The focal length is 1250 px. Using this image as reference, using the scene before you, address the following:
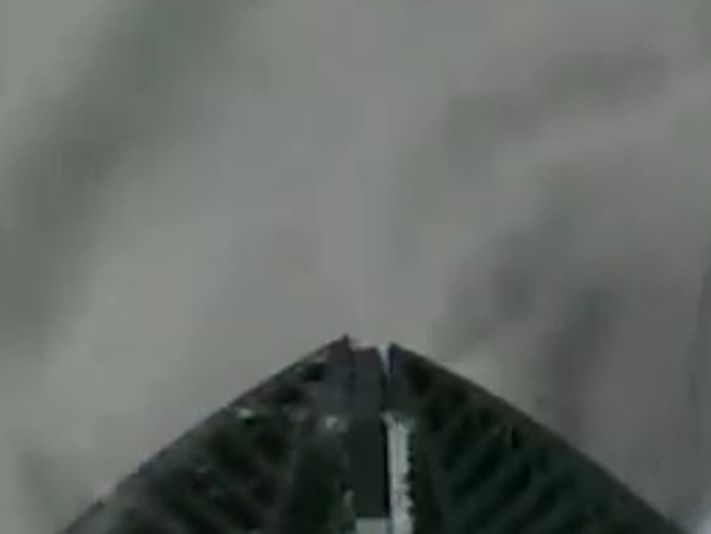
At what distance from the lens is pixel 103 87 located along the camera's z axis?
0.171 meters

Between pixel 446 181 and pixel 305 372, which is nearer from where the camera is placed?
pixel 305 372

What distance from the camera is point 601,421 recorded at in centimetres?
18.0

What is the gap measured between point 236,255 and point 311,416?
61 millimetres

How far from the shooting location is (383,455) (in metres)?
0.123

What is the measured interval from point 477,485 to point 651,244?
6.9 centimetres

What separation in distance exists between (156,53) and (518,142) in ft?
0.164

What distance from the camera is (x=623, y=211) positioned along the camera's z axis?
0.170 metres

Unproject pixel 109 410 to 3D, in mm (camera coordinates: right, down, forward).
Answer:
(-34, 20, 181)

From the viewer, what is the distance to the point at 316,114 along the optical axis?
17.3cm

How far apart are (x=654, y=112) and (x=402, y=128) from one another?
0.034 meters

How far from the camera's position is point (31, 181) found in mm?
175

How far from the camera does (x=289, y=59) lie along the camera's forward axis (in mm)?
171

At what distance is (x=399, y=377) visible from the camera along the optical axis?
13.0 centimetres

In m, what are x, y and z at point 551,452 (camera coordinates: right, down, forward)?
(0.018, 0.017, 0.114)

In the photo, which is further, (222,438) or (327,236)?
(327,236)

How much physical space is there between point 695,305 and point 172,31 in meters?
0.081

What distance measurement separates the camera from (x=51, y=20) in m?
0.169

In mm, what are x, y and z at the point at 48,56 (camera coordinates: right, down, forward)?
(-40, -28, 170)

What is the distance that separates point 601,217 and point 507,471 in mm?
66

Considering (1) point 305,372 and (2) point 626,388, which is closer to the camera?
(1) point 305,372
